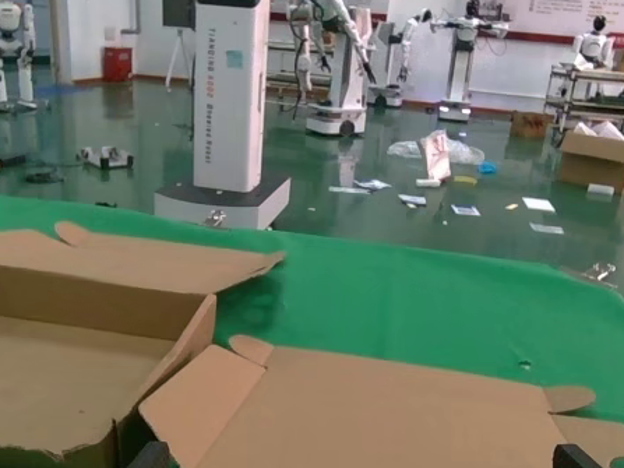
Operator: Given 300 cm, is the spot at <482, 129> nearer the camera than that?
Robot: No.
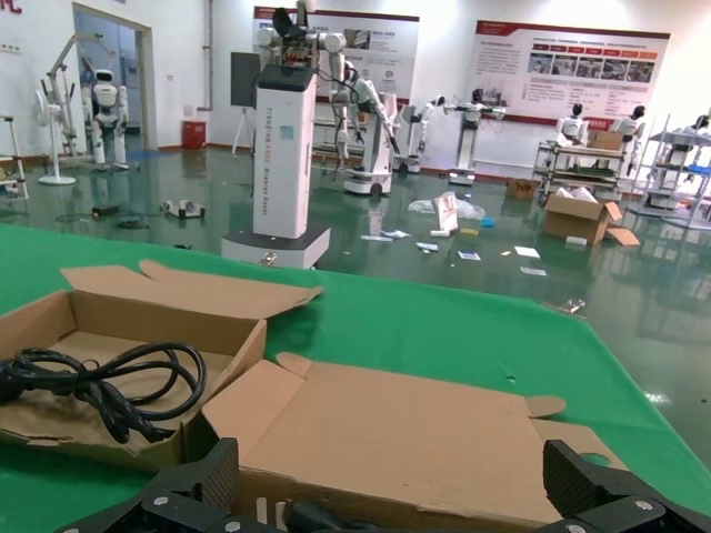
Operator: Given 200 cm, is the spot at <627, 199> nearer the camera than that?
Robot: No.
